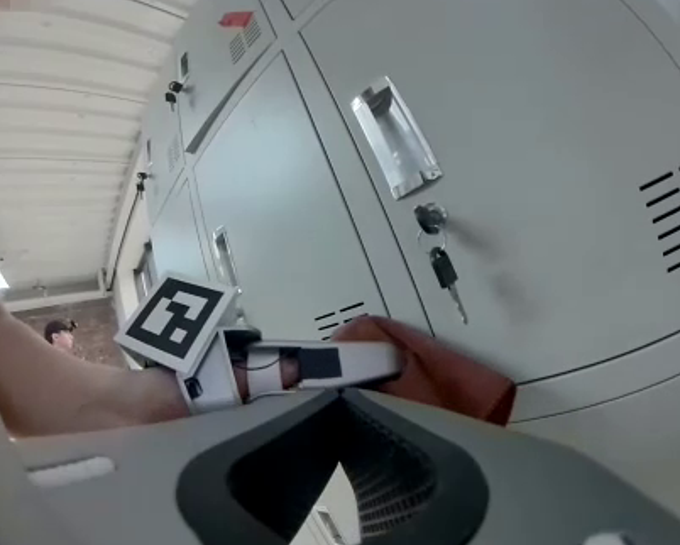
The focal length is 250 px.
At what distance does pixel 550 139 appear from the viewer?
0.418 feet

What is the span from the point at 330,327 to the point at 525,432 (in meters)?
0.195

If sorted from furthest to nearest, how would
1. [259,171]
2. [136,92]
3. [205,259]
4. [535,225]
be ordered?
1. [136,92]
2. [205,259]
3. [259,171]
4. [535,225]

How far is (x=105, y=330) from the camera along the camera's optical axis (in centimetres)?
358.7

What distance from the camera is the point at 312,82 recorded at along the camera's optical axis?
0.764 feet

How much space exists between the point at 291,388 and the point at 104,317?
5541mm

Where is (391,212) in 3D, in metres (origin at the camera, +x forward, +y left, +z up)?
(0.202, -0.042, 0.049)

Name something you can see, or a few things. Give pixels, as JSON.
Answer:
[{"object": "cloth", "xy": [449, 368]}]

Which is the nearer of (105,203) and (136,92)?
(136,92)

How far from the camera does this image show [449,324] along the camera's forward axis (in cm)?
18.5

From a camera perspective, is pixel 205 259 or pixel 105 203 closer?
pixel 205 259

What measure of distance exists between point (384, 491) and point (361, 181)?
211 millimetres

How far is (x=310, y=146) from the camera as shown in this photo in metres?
0.243

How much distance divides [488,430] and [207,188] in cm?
44.7

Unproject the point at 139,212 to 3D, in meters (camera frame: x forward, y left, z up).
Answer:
(2.429, 2.285, 0.675)

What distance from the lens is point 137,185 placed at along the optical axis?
536mm

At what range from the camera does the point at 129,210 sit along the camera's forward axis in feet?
8.094

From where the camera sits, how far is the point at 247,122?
0.300 meters
